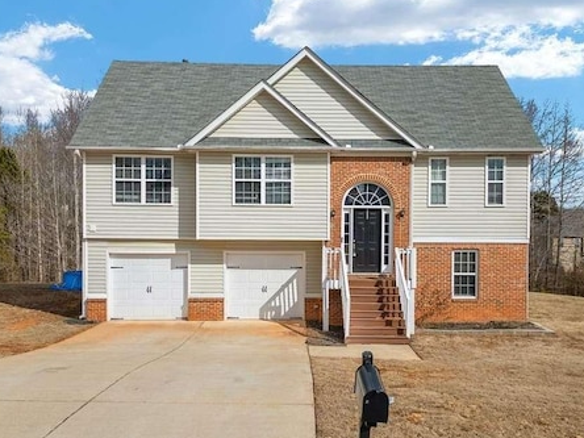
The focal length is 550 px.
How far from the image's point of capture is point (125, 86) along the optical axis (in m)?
18.7

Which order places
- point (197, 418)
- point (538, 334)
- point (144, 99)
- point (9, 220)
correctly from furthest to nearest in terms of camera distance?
point (9, 220) → point (144, 99) → point (538, 334) → point (197, 418)

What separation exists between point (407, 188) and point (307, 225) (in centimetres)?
324

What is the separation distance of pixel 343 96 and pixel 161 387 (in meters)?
11.1

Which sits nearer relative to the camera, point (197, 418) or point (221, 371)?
point (197, 418)

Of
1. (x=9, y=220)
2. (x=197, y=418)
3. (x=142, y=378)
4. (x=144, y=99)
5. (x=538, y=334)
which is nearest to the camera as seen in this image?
(x=197, y=418)

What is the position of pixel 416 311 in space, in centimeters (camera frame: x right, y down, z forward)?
(374, 277, 1620)

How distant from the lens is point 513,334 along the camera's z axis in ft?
47.6

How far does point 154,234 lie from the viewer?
1615 centimetres

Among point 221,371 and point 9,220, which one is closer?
point 221,371

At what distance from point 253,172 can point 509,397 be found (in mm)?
10023

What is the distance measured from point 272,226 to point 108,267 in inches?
199

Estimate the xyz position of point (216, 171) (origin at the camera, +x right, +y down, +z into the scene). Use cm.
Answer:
(-217, -136, 1583)

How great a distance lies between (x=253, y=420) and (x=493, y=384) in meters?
4.33

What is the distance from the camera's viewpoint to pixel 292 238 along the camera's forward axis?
1582 centimetres

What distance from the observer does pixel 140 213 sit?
16.2 m

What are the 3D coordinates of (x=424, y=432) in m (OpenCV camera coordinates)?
(1.52, 2.45, 6.14)

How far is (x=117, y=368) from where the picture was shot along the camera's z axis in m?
9.76

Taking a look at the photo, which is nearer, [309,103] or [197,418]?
[197,418]

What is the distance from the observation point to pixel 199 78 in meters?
19.5

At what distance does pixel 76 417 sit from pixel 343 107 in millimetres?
12344

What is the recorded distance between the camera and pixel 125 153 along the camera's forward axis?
1619 cm

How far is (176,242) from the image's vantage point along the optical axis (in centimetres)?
1626
